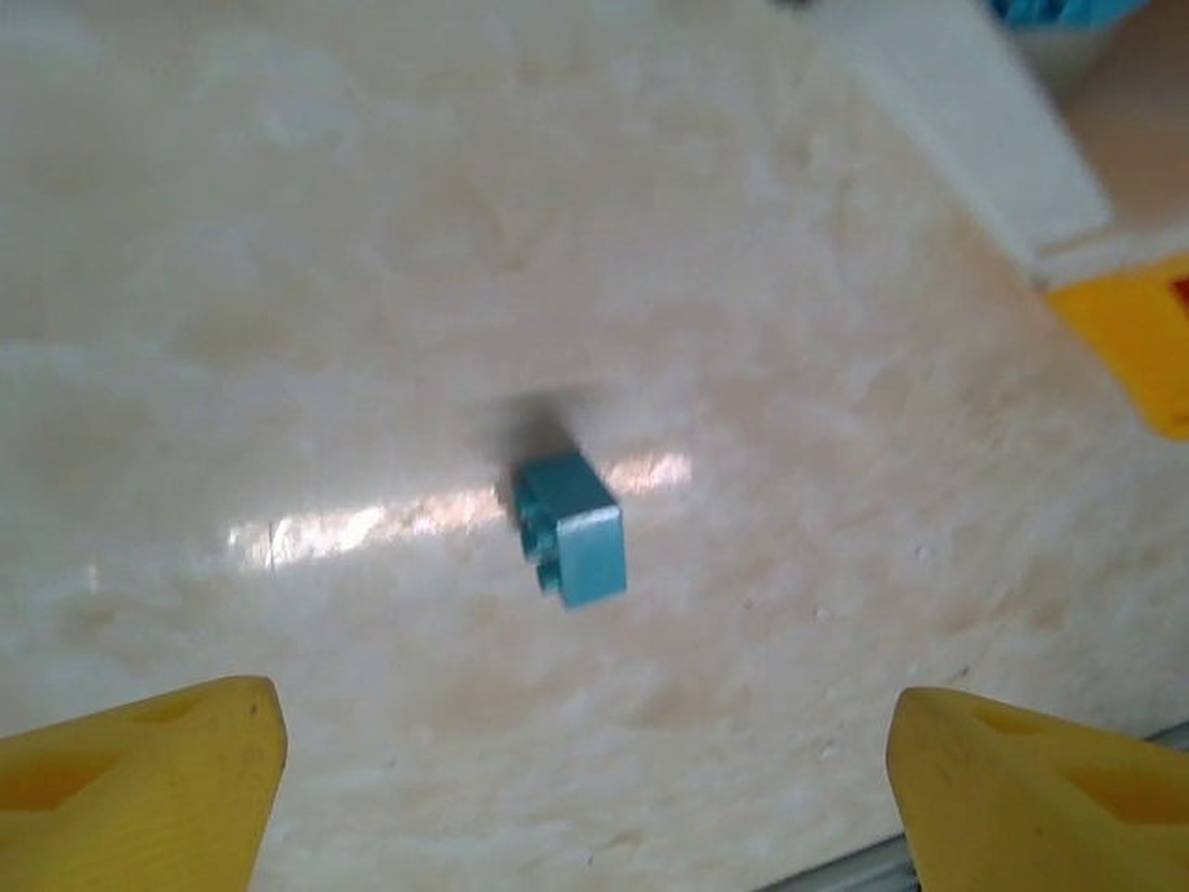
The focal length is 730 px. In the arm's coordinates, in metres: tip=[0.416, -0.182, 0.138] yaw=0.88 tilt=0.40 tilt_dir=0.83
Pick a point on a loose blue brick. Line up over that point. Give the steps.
Loose blue brick: at (571, 530)
Spot straight below the gripper: (411, 387)
Offset right in the picture ≈ 0.032 m
Offset up in the picture ≈ -0.034 m
Picture right, in the arm's axes = (cos(yaw), sin(yaw)) = (cos(0.88), sin(0.88)) = (0.637, 0.771)
Picture up, in the arm's axes = (-sin(yaw), cos(yaw)) = (-0.771, 0.637)
Move = offset right * picture right + offset up * picture up = 0.032 * (0.637, 0.771) + (-0.034) * (-0.771, 0.637) = (0.047, 0.003) m
New position = tip + move = (0.416, -0.182) + (0.047, 0.003) = (0.463, -0.179) m
Distance to move = sqrt(0.047^2 + 0.003^2) = 0.047 m
Lined up before the move (within 0.02 m)? 0.047 >= 0.02, so no
